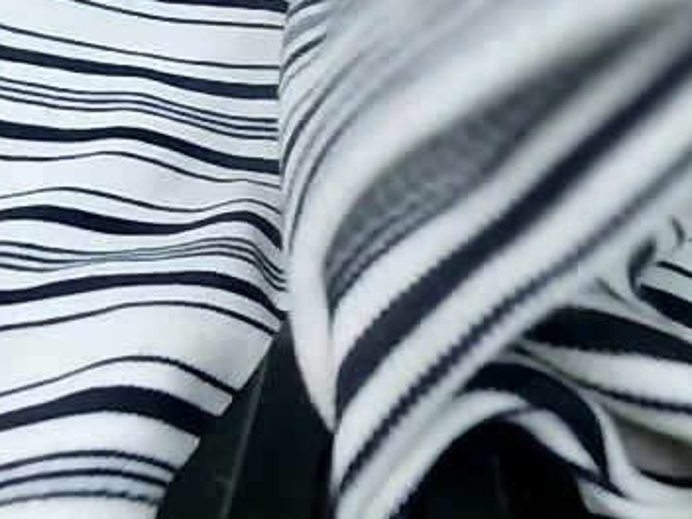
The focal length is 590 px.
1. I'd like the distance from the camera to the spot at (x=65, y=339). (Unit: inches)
3.4
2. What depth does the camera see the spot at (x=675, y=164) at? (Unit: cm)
5.8
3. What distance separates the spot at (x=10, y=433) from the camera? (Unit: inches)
3.0
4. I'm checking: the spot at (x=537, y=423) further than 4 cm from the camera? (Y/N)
Y
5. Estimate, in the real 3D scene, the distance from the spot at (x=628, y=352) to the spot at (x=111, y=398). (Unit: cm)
6.3
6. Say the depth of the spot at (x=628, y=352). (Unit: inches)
2.5
